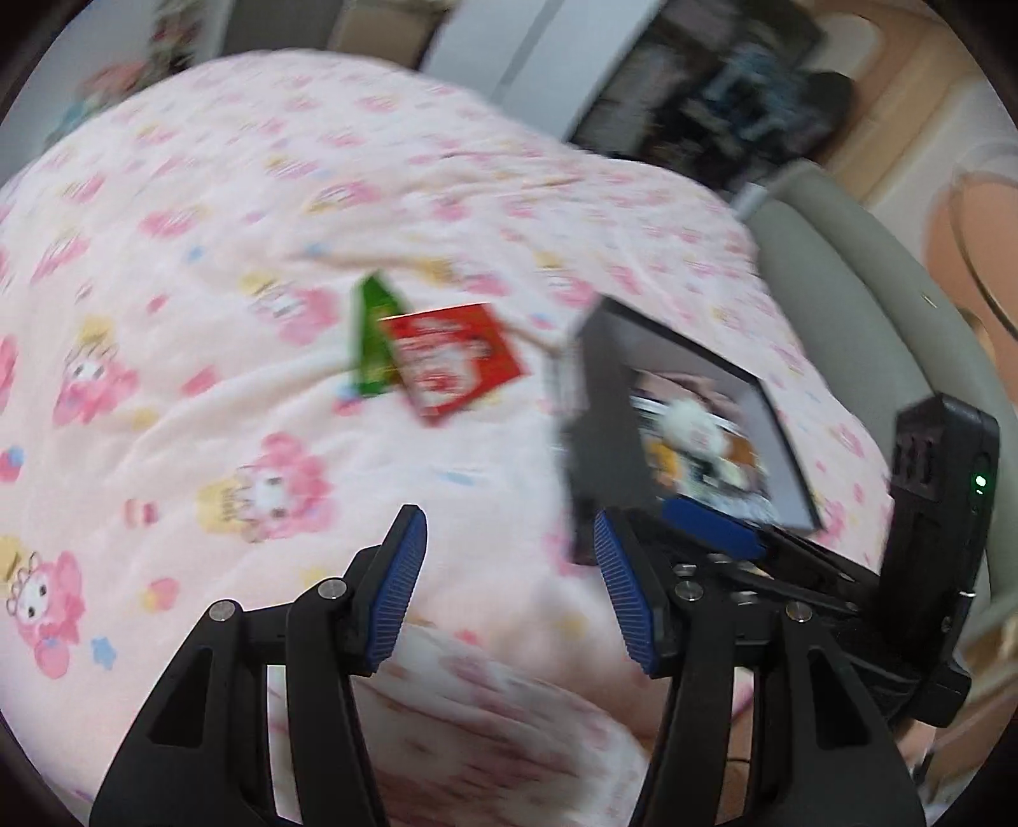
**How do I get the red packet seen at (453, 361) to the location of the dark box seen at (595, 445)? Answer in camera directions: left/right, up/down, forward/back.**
right by 11.6 cm, down by 7.0 cm, back by 2.0 cm

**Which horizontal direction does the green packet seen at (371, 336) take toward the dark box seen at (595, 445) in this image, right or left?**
right

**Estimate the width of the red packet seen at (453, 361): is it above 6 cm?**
yes

